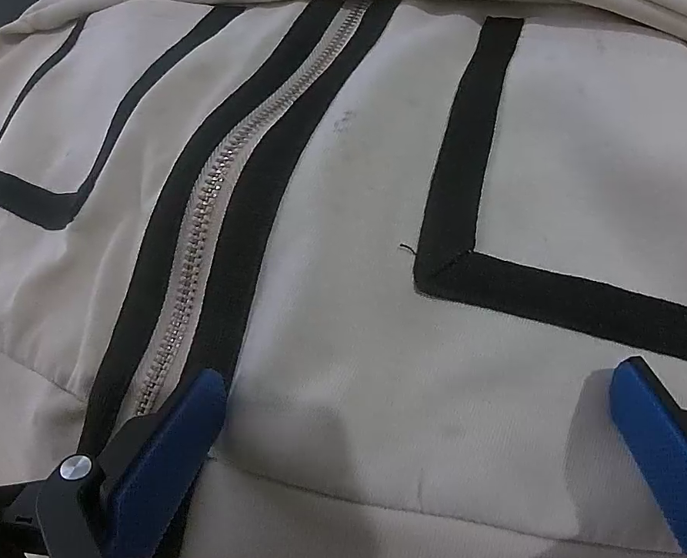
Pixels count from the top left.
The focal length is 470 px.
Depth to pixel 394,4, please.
~169 mm
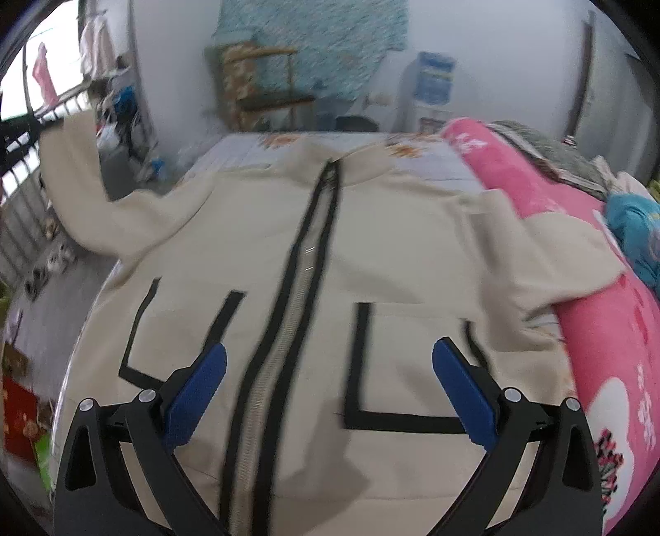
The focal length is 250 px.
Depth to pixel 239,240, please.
~282 mm
